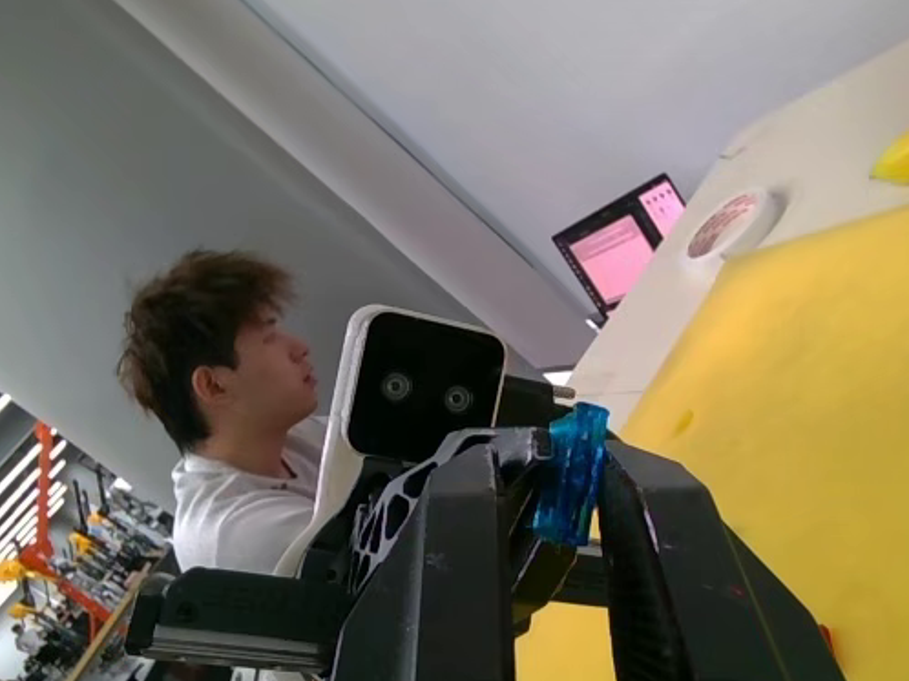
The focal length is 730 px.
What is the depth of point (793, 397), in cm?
42.6
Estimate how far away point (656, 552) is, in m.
0.071
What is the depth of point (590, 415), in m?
0.102
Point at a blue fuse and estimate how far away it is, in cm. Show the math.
Location: (572, 475)
Edges: (558, 542), (585, 402)
Size in pixels = √((585 - 558)² + (542 - 402)²) = 143 px
Physical size ≈ 2.0 cm
Depth = focal length · physical size / size in pixels = 730 · 2.0 / 143 = 10.2 cm
